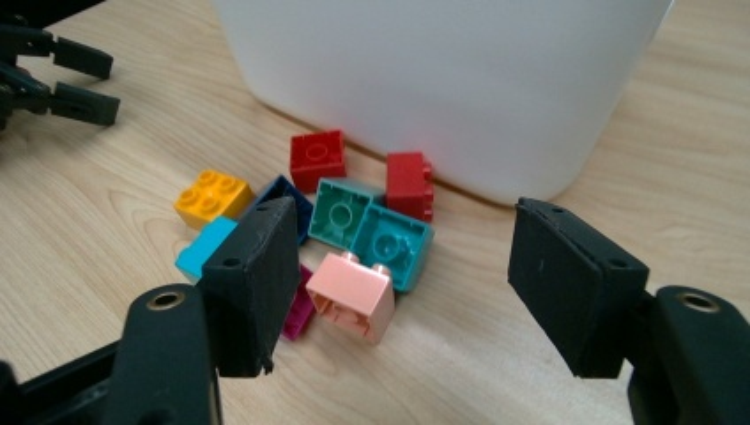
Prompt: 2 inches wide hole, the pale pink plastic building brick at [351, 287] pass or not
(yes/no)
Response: yes

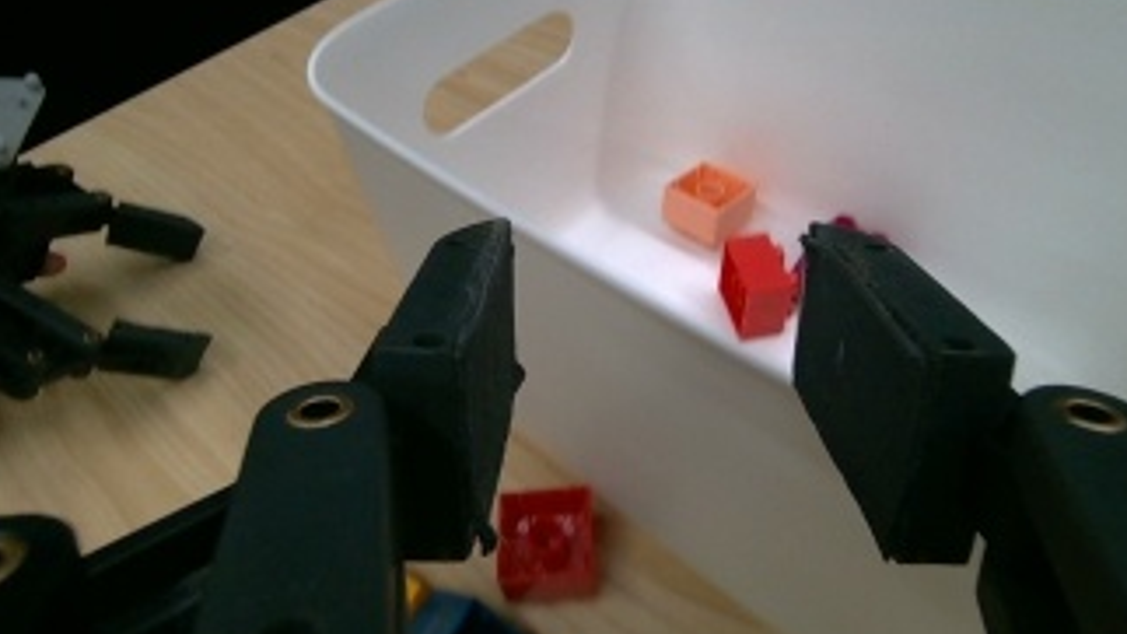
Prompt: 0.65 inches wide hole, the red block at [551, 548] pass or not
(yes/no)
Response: no

